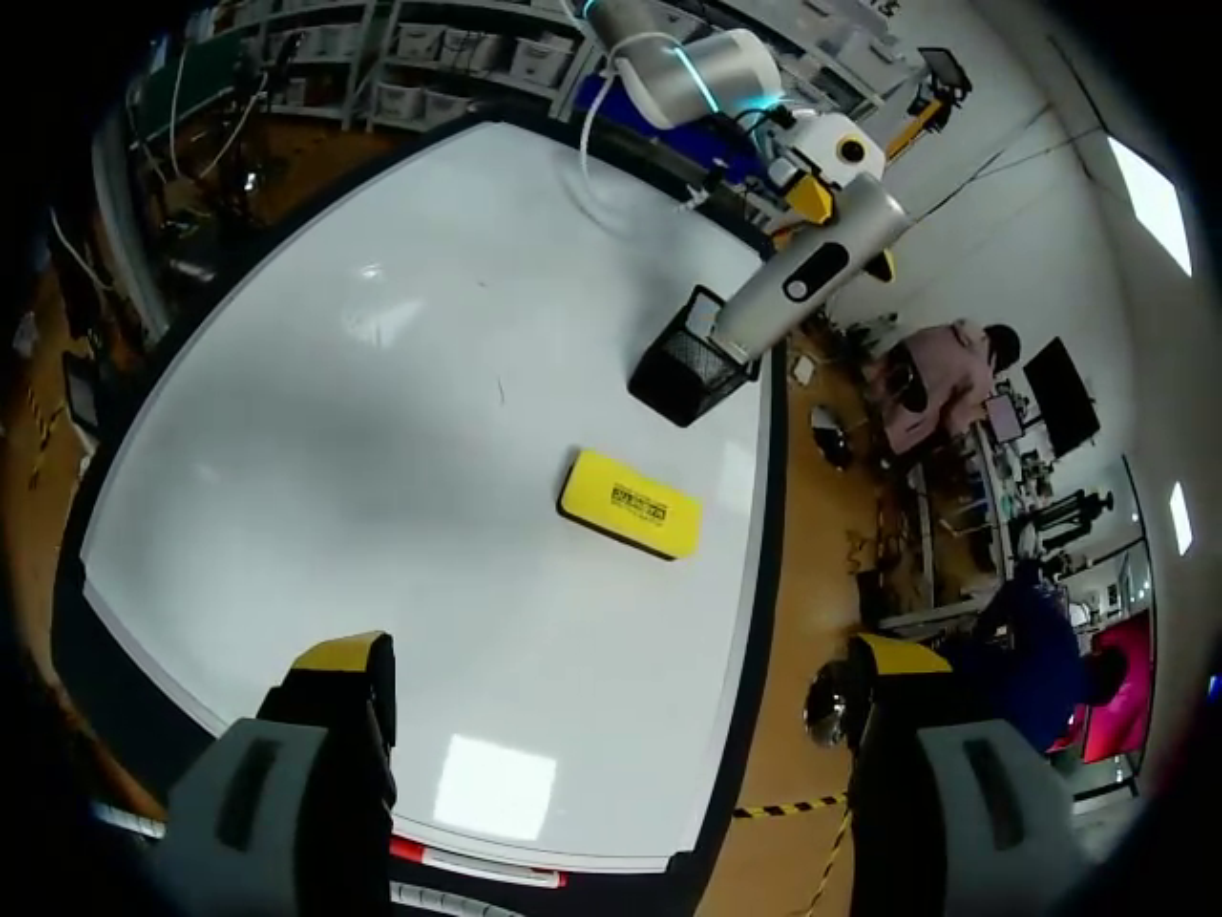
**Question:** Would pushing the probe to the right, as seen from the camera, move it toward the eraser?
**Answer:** No.

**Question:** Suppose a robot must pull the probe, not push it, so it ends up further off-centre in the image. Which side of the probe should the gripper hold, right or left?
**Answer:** Right.

